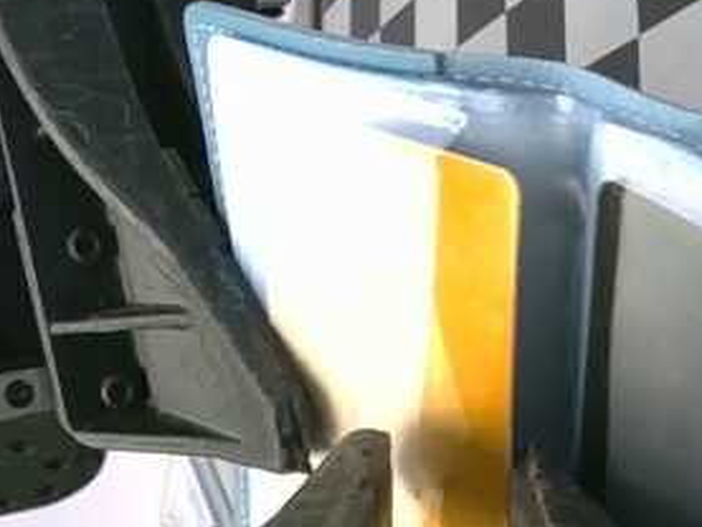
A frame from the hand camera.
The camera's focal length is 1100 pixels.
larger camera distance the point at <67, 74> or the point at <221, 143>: point at <67, 74>
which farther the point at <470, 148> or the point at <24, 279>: point at <24, 279>
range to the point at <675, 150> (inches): 4.0
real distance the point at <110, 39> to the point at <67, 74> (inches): 0.5
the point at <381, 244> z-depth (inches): 5.6
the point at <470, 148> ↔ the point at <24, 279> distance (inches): 5.5
